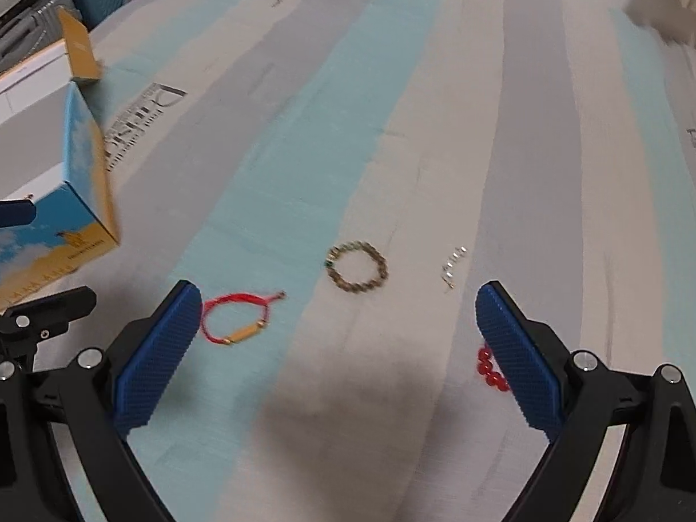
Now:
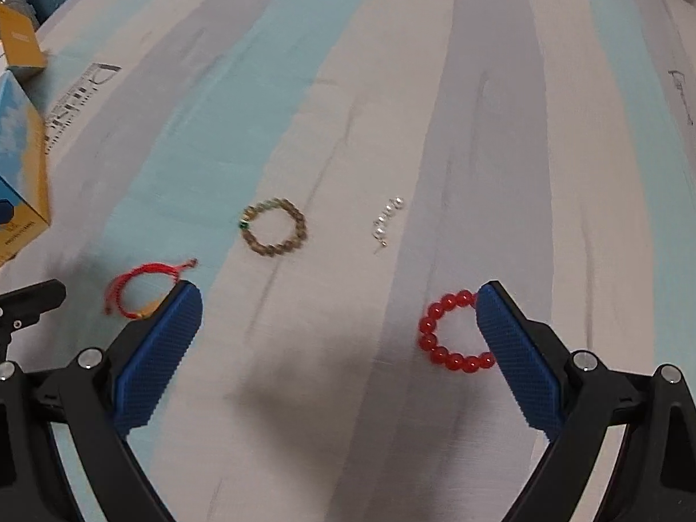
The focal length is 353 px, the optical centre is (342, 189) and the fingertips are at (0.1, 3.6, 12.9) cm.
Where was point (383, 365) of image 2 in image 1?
[450, 387]
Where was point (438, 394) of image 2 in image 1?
[492, 412]
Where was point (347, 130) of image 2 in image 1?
[416, 182]
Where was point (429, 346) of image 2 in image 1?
[486, 371]
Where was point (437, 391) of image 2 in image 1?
[491, 410]
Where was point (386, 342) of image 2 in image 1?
[452, 368]
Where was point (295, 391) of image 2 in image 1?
[373, 409]
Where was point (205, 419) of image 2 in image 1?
[291, 436]
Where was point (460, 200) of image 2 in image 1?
[511, 250]
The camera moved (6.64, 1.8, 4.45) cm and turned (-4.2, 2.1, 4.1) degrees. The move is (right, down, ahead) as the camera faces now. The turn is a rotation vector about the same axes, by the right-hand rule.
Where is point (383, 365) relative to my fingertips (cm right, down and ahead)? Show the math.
In image 1: (450, 387)
Lens distortion: too large to triangulate
Depth by eye ~ 23.9 cm
Right of the camera ~ 3.1 cm
Down from the camera ~ 13.2 cm
Offset = (right, down, depth) - fingertips = (3.1, 13.2, 23.9) - (0.1, 3.6, 12.9) = (3.0, 9.6, 11.0) cm
If I closed now, would that point be between the fingertips? no
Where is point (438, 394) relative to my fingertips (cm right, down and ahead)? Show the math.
In image 1: (492, 412)
Lens distortion: too large to triangulate
Depth by eye ~ 22.4 cm
Right of the camera ~ 7.2 cm
Down from the camera ~ 15.3 cm
Offset = (right, down, depth) - fingertips = (7.2, 15.3, 22.4) - (0.1, 3.6, 12.9) = (7.1, 11.7, 9.5) cm
If I closed now, would that point be between the fingertips? no
